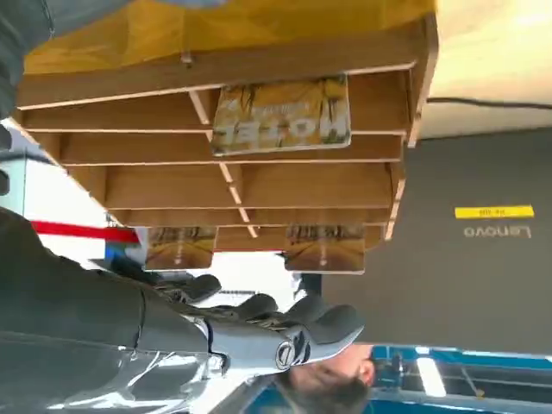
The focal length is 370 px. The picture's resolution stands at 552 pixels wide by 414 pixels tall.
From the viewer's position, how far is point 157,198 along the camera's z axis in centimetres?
26.3

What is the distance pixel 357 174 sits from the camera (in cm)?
25.4

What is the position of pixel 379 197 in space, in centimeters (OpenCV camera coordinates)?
(6.8, -0.6, 24.7)

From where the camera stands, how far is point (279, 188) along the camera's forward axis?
0.848 feet

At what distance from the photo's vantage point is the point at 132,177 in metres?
0.267

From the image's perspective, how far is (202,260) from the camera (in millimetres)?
286

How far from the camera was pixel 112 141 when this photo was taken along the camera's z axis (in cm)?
22.0

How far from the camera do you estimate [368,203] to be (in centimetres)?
24.7

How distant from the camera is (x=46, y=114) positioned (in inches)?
7.77

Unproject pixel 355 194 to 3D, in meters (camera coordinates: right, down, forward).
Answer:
(0.053, -0.008, 0.250)

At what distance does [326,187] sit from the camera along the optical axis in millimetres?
255
